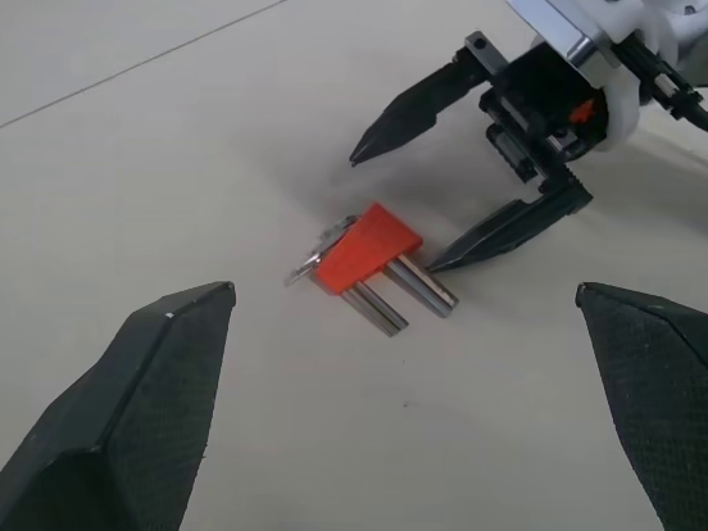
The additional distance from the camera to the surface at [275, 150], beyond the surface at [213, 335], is 18.4cm.
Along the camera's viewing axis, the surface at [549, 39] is 17.6cm out.
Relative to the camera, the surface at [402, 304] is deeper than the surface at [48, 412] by 16.1cm.
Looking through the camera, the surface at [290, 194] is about 25.7cm away.
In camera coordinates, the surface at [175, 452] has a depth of 7.2cm.
